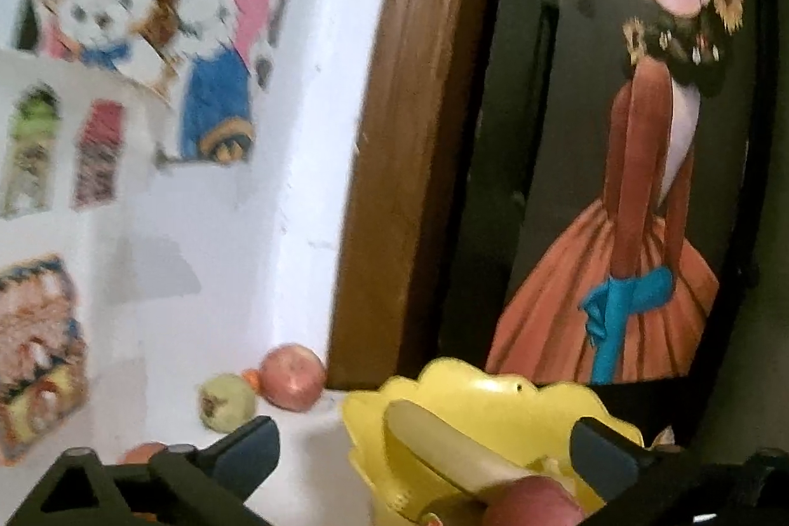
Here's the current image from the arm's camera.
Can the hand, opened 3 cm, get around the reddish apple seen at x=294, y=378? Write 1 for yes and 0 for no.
0

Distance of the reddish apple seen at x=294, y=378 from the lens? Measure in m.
0.438 m

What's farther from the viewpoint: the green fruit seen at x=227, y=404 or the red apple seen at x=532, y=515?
the green fruit

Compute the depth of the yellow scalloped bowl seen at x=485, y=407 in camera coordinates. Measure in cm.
36.9 cm

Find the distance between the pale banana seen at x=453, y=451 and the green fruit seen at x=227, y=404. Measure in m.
0.210 m

